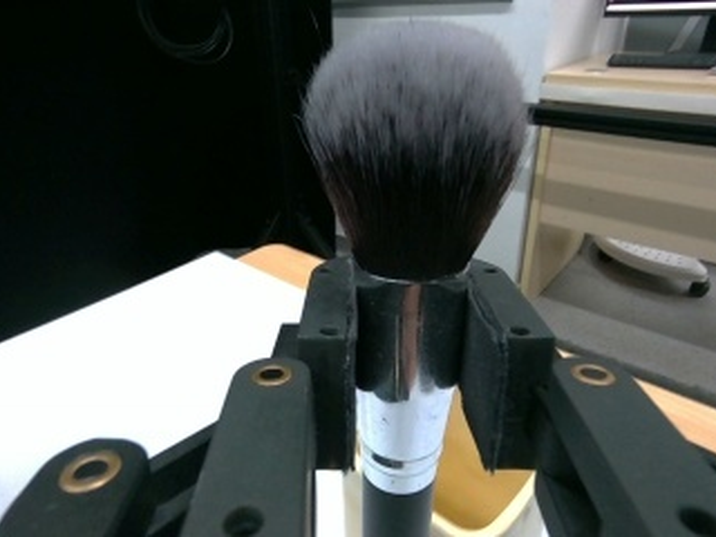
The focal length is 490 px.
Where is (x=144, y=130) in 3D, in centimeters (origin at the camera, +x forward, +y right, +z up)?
(137.1, -60.1, 38.7)

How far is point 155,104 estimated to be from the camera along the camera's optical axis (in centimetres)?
137.5

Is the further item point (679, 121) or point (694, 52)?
point (694, 52)

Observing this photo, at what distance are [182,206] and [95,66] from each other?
1.468 ft

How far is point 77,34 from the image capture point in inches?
47.04

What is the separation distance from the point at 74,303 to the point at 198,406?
1.171m

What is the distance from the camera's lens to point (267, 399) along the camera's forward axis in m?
0.066

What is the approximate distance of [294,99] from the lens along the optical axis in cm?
148.4

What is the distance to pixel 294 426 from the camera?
6.1 cm

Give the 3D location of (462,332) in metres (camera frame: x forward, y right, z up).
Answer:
(0.095, 0.020, -0.012)

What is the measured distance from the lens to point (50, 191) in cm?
123.0

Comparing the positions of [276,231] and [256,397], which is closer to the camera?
[256,397]

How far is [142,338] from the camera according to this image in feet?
1.571

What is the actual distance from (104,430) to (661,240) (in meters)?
1.339

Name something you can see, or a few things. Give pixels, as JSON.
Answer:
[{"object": "brush", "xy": [412, 144]}]

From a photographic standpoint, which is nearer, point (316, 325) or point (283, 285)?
point (316, 325)

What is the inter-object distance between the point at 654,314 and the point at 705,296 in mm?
239

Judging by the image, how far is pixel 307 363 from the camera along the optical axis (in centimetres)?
7.7
